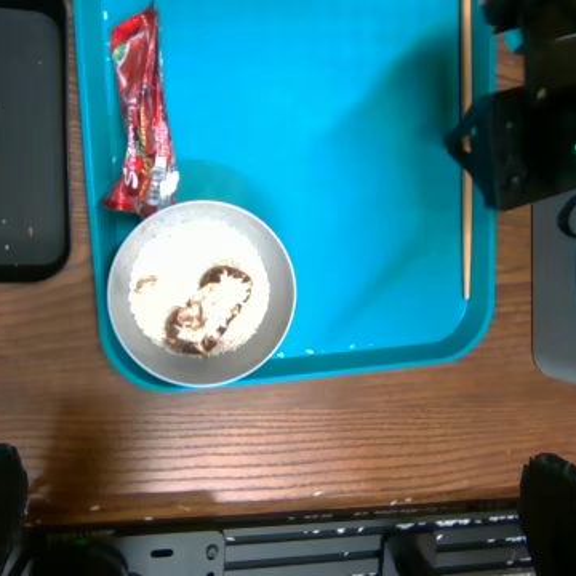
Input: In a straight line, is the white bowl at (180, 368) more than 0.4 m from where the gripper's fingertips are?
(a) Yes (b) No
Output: (b)
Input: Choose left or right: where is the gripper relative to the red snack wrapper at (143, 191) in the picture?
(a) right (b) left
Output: (a)
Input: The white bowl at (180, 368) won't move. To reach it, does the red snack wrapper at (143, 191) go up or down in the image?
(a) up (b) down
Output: (b)
